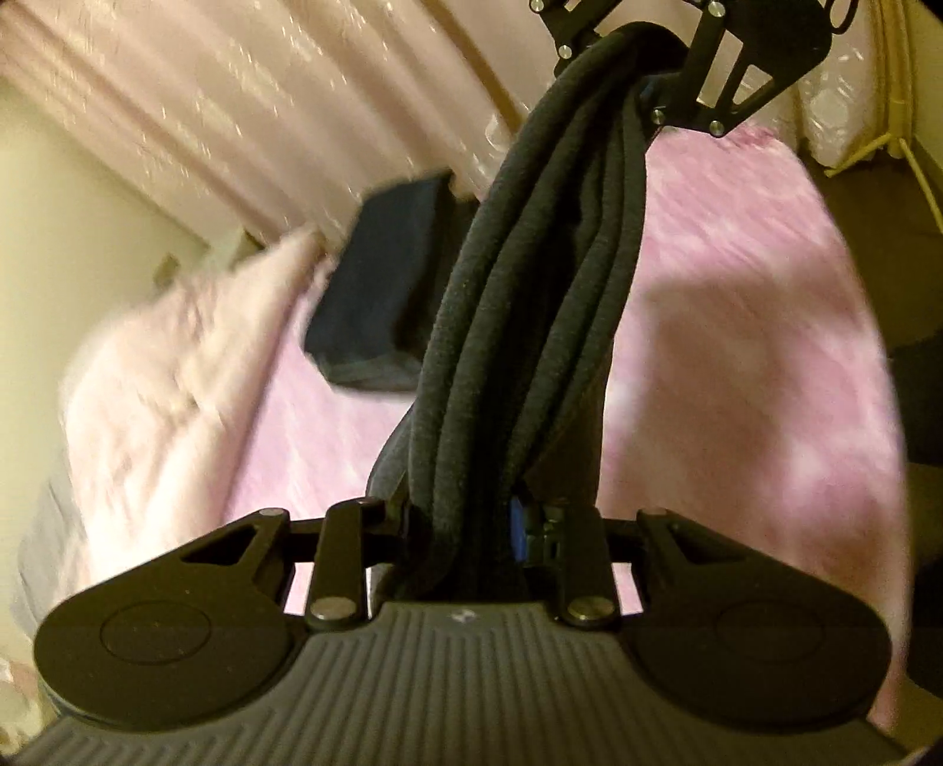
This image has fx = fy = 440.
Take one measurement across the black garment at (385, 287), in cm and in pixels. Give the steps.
Physical size ≈ 34.9 cm
Edges: (351, 387), (422, 179)
Size in pixels = √((422 - 351)² + (387 - 179)²) = 220 px
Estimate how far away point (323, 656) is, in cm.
5.0
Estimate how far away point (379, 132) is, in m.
1.18
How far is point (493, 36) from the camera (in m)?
0.89
